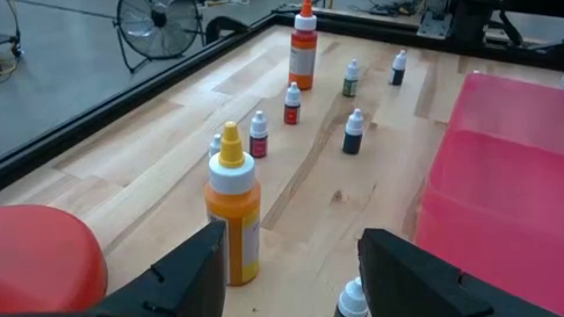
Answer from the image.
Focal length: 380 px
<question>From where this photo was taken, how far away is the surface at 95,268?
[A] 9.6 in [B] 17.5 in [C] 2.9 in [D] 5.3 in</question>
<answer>A</answer>
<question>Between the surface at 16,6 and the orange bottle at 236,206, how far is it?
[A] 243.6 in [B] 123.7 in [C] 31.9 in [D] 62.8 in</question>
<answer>B</answer>
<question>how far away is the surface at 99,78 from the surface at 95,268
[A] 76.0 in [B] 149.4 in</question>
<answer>A</answer>
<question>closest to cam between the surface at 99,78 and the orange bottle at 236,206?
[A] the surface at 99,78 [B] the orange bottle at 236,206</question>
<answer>B</answer>
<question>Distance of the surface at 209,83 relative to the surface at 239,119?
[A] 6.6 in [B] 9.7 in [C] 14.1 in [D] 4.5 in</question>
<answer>D</answer>
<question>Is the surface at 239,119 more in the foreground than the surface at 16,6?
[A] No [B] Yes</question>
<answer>B</answer>
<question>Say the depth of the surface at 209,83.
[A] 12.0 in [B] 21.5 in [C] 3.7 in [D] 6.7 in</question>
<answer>B</answer>
